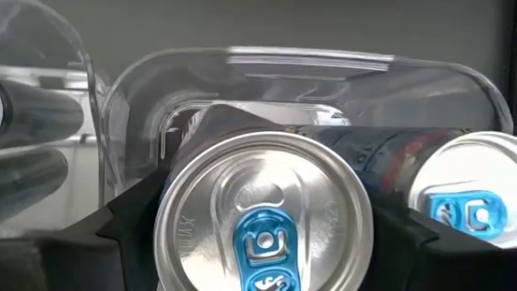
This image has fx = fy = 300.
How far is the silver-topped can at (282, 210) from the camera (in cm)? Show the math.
Real size: about 5.1 cm
Edges: (158, 210), (370, 210)
Size in the image = 370 - 158 = 212 px
Distance = focal length * real size / size in the image = 300 * 5.1 / 212 = 7.2 cm
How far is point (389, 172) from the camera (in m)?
0.10
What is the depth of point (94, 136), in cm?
22.3
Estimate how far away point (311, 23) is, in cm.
23.6
